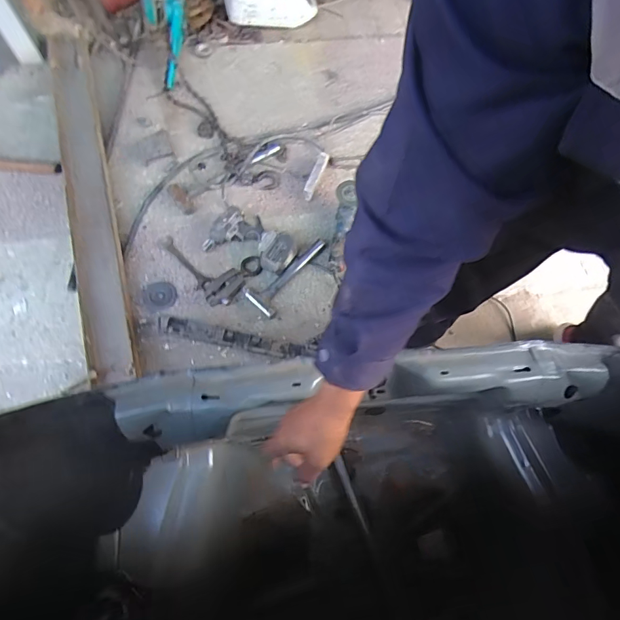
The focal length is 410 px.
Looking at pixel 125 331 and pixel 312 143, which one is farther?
pixel 312 143

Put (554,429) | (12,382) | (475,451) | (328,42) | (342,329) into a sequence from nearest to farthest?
1. (342,329)
2. (554,429)
3. (475,451)
4. (12,382)
5. (328,42)

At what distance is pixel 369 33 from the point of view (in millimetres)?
1601

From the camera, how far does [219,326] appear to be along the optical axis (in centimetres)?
117.1

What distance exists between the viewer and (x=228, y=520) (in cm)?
97.7

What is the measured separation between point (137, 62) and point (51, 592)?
5.613 ft

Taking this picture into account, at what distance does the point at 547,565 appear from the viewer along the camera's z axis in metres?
0.87

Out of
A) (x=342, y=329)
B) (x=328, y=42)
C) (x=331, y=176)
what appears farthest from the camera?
(x=328, y=42)

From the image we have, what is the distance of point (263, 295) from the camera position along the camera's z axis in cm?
122.2

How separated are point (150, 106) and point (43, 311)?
31.64 inches

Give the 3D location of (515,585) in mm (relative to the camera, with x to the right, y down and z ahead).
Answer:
(435, 583, 871)

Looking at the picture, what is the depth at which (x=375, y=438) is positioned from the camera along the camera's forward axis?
3.535 feet

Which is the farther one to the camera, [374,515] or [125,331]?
[125,331]

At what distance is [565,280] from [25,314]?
1640 millimetres

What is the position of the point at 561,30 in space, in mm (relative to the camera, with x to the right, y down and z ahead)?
(117, -131, 192)

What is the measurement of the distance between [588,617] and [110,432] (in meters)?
0.95

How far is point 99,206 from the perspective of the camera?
1322 mm

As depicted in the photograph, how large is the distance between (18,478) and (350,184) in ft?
3.59

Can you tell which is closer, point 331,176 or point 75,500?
point 75,500

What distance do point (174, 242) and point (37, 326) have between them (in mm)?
457

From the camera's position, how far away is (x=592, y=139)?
0.21 meters

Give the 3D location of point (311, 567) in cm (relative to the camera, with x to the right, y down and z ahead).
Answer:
(0.4, 60.2, 96.0)

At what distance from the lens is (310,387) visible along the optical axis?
675 millimetres
